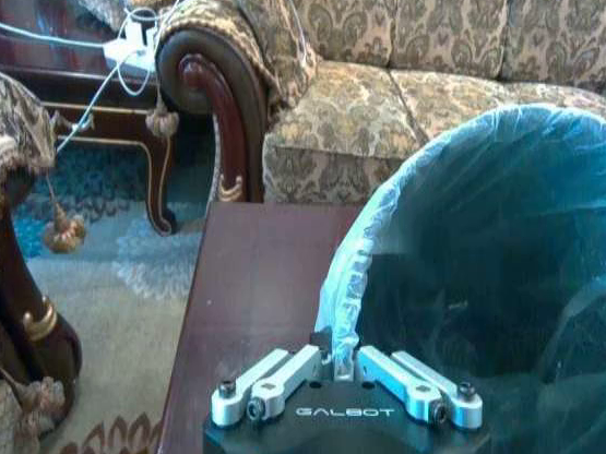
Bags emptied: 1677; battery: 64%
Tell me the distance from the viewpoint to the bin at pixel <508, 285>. 0.30 meters
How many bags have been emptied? 1677 bags have been emptied.
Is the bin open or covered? Open at the top
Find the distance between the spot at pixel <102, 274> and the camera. 1.31 meters
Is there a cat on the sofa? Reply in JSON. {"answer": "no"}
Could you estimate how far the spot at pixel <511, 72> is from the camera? 1.60 meters
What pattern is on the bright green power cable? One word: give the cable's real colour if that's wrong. White
